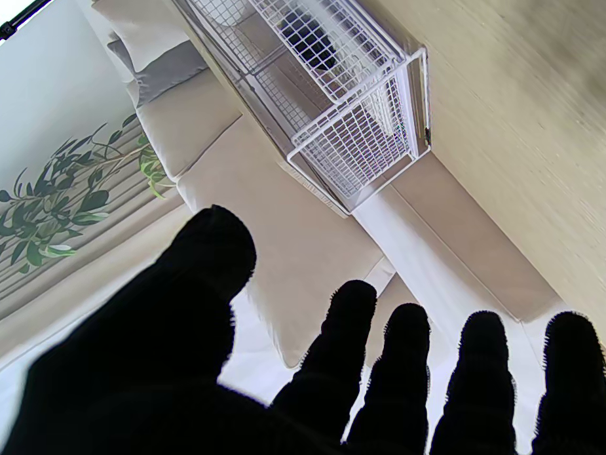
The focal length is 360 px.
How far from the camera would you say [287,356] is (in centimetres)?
59.2

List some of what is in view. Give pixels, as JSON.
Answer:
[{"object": "basket", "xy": [354, 124]}]

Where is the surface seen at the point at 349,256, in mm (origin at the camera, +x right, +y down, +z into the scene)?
(80, 47, 592)

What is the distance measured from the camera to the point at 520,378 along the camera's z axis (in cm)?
48.9

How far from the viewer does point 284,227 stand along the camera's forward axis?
0.616m

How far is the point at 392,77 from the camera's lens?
1.126 ft

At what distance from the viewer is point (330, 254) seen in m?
0.598

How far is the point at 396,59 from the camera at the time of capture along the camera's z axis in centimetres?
33.0

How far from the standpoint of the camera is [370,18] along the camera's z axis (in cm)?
35.1

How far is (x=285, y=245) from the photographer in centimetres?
61.1
